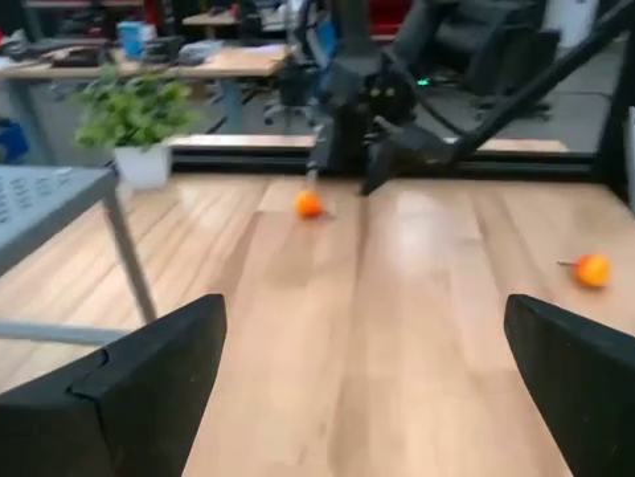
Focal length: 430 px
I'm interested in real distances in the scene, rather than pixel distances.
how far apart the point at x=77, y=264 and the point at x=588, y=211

61.2 cm

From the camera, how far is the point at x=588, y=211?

53.1 cm

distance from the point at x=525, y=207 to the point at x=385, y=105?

24.2 cm

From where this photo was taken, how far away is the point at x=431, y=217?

53.2 cm

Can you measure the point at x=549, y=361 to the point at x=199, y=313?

7.5 cm

